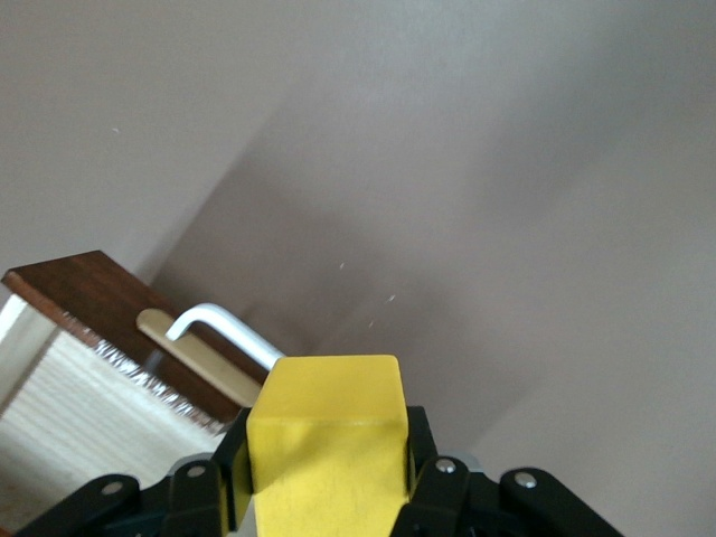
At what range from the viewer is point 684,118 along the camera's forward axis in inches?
13.94

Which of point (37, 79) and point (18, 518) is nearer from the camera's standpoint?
point (18, 518)

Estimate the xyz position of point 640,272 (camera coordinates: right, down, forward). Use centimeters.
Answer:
(25.2, 0.2, 38.6)

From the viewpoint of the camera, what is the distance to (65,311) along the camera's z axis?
0.226 metres

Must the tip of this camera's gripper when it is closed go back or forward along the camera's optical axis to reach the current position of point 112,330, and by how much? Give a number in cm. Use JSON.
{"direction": "forward", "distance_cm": 7.6}

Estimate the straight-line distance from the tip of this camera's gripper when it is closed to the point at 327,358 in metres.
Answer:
0.027

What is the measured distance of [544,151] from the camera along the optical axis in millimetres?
368

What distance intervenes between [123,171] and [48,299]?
0.673 ft

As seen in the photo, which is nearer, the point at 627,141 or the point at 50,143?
the point at 627,141

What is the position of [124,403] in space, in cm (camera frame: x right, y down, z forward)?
(-17.1, 9.6, 31.1)

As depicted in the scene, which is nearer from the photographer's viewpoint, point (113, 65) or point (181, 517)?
point (181, 517)

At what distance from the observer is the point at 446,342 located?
1.357ft

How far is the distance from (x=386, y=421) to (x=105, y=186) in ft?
1.247

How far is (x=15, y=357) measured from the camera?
280 millimetres

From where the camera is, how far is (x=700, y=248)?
1.240 feet

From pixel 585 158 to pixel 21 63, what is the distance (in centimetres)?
49.5

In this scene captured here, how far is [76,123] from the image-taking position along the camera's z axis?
384mm

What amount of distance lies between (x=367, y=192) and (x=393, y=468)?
11.18 inches

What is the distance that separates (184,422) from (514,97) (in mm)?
364

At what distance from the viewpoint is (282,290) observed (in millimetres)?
411

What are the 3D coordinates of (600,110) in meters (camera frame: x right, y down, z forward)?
(0.199, -0.133, 0.357)

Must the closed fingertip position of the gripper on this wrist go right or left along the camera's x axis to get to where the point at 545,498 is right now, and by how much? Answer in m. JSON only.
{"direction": "right", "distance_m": 0.053}

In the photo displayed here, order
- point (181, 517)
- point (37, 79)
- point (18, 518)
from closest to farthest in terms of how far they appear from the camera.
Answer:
point (181, 517) → point (18, 518) → point (37, 79)

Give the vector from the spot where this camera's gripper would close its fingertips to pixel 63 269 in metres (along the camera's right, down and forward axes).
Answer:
(-0.164, -0.060, 0.088)

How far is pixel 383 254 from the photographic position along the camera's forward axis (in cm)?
39.7

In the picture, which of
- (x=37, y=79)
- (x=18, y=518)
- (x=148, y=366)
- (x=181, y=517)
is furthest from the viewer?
(x=37, y=79)

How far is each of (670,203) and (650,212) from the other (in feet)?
0.058
